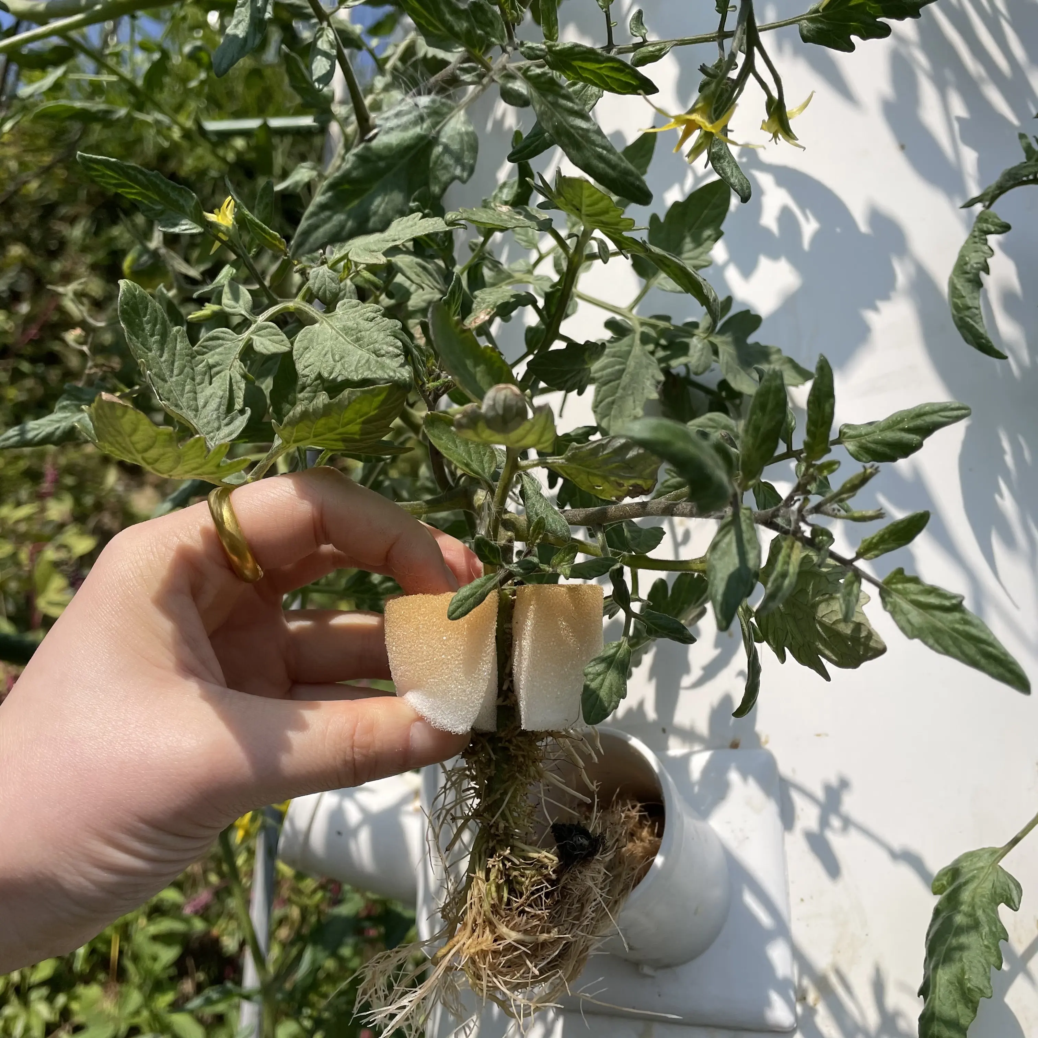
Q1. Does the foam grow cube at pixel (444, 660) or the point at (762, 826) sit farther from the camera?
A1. The point at (762, 826).

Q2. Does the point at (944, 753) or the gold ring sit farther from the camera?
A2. The point at (944, 753).

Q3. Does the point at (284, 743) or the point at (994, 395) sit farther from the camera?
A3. The point at (994, 395).

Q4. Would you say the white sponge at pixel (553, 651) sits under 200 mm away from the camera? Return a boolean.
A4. False

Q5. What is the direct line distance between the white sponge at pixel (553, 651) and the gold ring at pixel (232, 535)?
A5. 80 mm.

